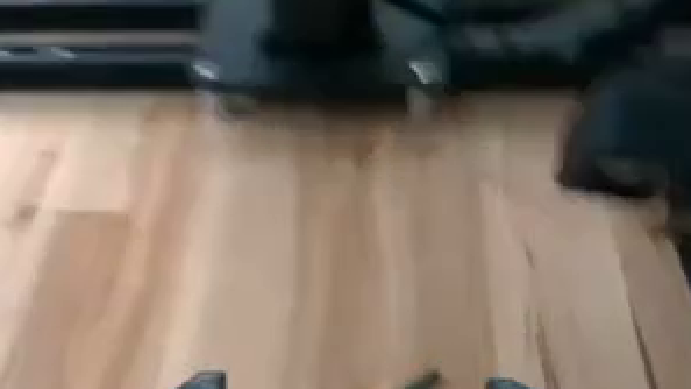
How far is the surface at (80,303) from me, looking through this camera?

Around 12.4 inches.

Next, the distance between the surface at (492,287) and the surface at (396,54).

Around 5.2 inches.

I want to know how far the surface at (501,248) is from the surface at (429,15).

Around 5.3 inches.

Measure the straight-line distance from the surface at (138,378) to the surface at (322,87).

Around 6.8 inches.

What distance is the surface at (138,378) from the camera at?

Around 11.4 inches.

